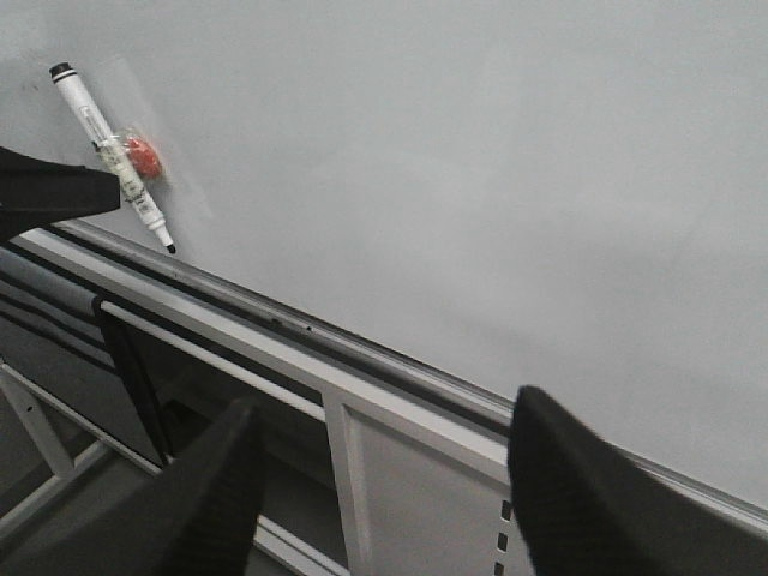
**Question:** The whiteboard at (510,191) would linger in the frame longest under a pan in which direction, left or right?
**Answer:** right

**Question:** If this photo were rotated 180 degrees, would the marker at (65,77) end up left of centre?
**Answer:** no

**Question:** For the quickest grab of the marker at (65,77), should the gripper parked at the right or left edge of the picture be used?
**Answer:** left

**Question:** If the arm reached for the image centre instead of the whiteboard at (510,191), which way would it need to shift to reach the whiteboard at (510,191), left or right?
**Answer:** right

